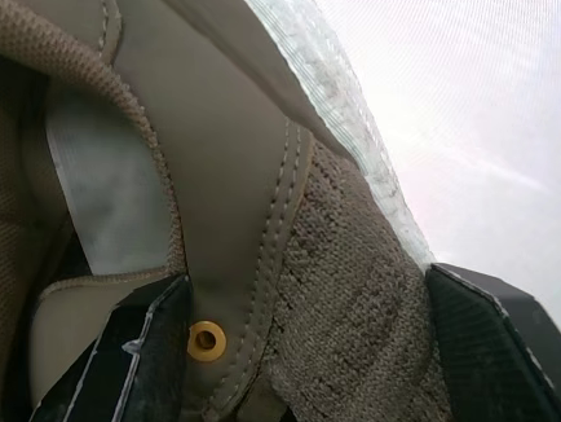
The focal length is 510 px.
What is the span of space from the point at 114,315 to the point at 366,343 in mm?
45

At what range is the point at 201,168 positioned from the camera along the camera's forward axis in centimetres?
9.3

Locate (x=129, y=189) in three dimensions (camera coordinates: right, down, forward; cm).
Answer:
(-3.2, -0.4, 10.7)

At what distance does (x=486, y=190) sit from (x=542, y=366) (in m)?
0.462

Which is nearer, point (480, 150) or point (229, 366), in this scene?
point (229, 366)

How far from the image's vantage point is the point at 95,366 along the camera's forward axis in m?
0.070

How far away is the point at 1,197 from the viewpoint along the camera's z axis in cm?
10.4

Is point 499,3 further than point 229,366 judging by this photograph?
Yes

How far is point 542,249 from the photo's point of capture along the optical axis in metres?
0.489

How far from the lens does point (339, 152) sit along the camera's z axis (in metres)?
0.104

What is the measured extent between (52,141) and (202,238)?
1.54 inches

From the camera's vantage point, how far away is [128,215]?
0.355 feet

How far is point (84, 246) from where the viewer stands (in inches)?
4.32

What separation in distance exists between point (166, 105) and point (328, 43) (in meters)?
0.056

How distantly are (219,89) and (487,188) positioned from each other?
17.76 inches

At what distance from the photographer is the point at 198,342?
100 millimetres

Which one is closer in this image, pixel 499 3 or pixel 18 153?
pixel 18 153

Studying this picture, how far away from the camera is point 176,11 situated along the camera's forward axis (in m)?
0.099

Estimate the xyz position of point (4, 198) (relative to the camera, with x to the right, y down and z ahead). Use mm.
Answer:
(-58, -3, 104)

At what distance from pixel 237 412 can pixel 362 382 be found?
0.026 meters

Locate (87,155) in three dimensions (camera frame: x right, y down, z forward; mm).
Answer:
(-41, -11, 105)
